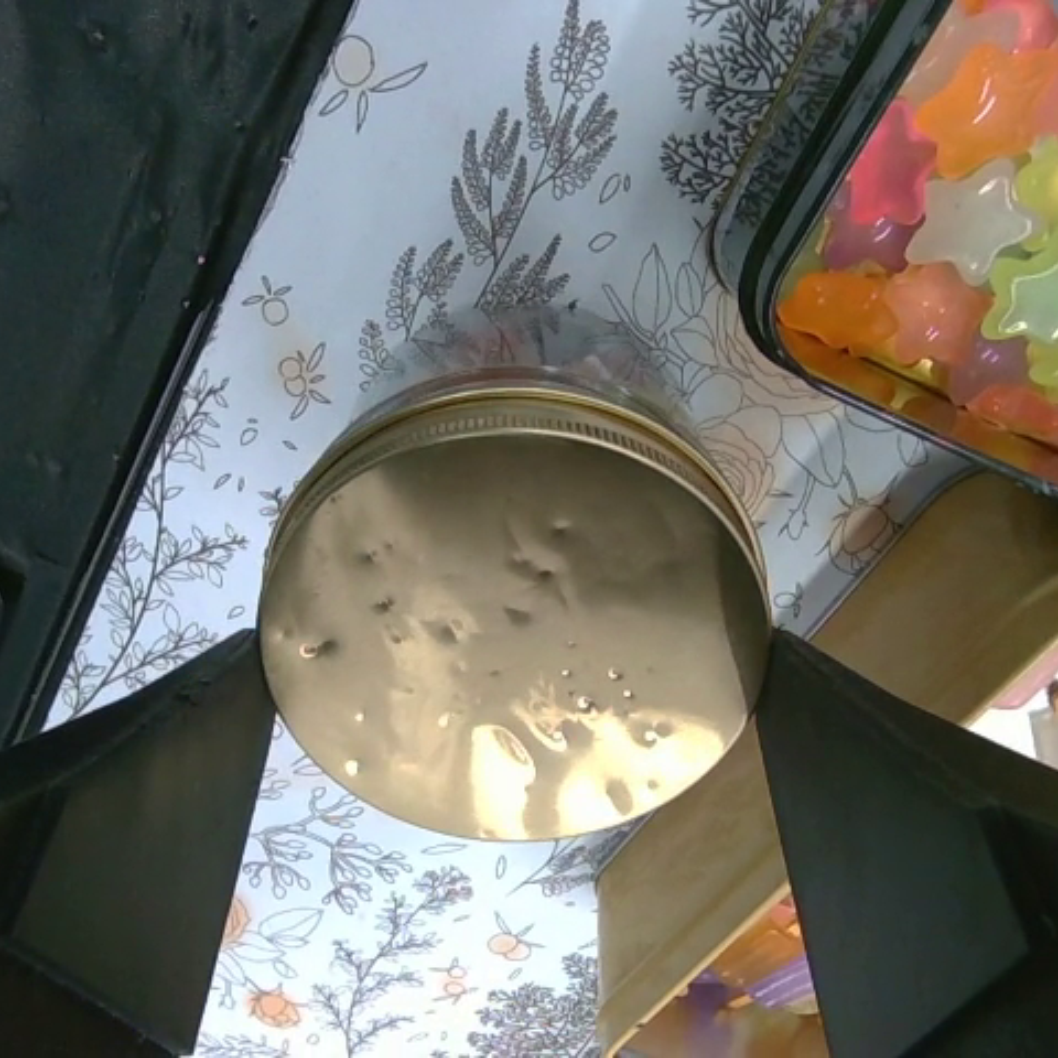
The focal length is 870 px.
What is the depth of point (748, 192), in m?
0.170
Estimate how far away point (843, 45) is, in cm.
15.7
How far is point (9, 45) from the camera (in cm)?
16.3
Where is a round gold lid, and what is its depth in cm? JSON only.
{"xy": [516, 611], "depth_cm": 13.1}
